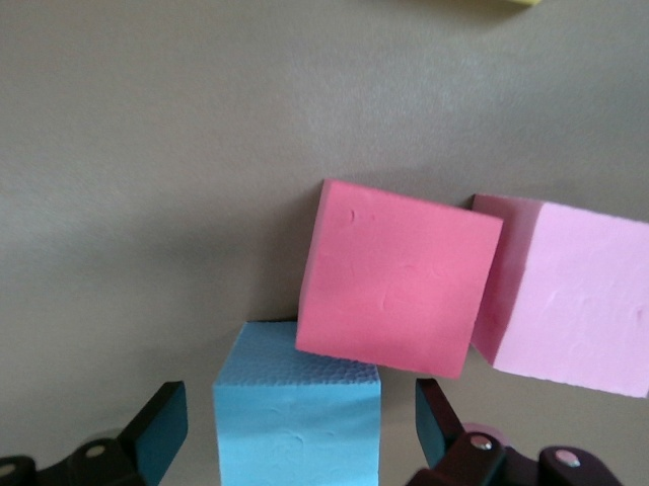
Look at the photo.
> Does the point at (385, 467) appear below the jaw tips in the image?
yes
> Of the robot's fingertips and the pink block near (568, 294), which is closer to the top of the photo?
the pink block near (568, 294)
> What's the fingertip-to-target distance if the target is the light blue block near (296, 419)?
2.8 centimeters
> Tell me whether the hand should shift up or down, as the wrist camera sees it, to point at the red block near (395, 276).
up
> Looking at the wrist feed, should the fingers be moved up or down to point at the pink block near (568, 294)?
up
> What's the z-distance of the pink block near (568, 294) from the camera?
13.3 centimeters
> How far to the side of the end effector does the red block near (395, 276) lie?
right by 3.3 centimeters
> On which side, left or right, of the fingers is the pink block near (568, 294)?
right
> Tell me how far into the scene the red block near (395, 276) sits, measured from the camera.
13.0 centimeters
